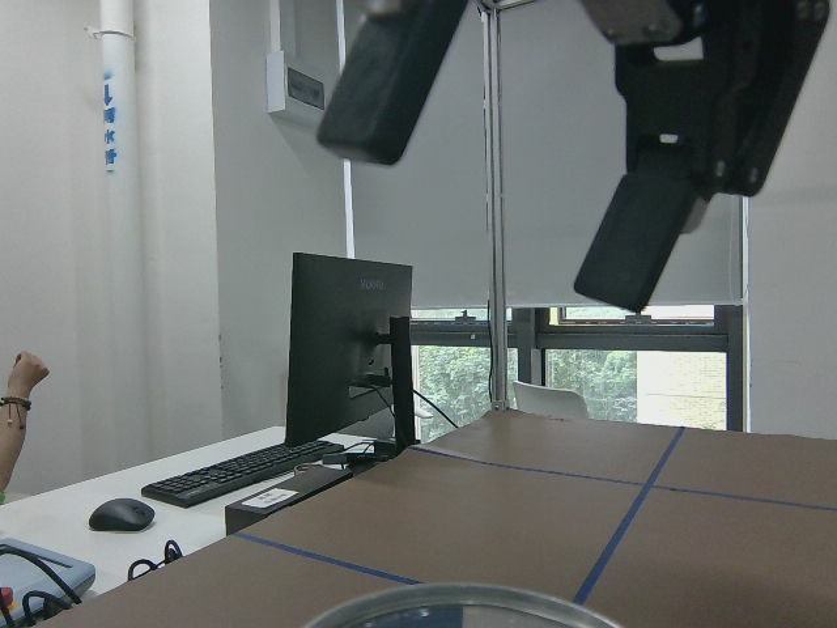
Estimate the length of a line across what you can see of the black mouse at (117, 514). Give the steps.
Real size ≈ 9.8 cm
Edges: (92, 514), (153, 514)
Size in pixels = 153 - 92 = 61 px
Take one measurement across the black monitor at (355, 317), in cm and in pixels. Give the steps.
Real size ≈ 31.4 cm
Edges: (351, 424), (358, 259)
Size in pixels = √((358 - 351)² + (424 - 259)²) = 165 px
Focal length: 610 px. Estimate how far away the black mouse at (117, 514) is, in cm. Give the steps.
Depth = focal length · real size / size in pixels = 610 · 9.8 / 61 = 98.0 cm
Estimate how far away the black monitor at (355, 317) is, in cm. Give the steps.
Depth = focal length · real size / size in pixels = 610 · 31.4 / 165 = 116.1 cm
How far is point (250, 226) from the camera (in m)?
2.395
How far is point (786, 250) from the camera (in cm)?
210.3
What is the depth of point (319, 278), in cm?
102.6
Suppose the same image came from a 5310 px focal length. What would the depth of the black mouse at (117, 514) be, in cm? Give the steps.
Depth = focal length · real size / size in pixels = 5310 · 9.8 / 61 = 853.1 cm
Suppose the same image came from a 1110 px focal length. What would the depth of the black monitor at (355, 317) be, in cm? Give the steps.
Depth = focal length · real size / size in pixels = 1110 · 31.4 / 165 = 211.2 cm
